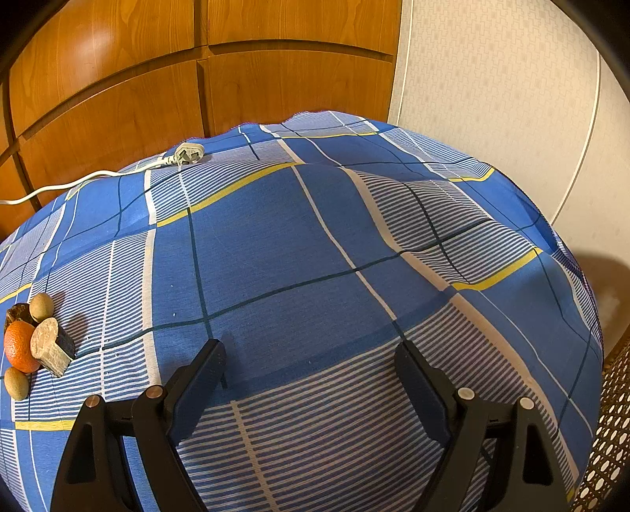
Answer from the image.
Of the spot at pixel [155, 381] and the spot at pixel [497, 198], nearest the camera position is the spot at pixel [155, 381].
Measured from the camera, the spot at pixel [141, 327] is 11.6 cm away.
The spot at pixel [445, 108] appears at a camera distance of 32.8 cm.
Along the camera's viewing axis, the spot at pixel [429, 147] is 32.1 cm out.
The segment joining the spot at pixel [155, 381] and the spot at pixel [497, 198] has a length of 40.5 cm.
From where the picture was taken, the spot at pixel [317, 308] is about 13.3 cm away.
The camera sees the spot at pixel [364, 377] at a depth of 10.8 cm.
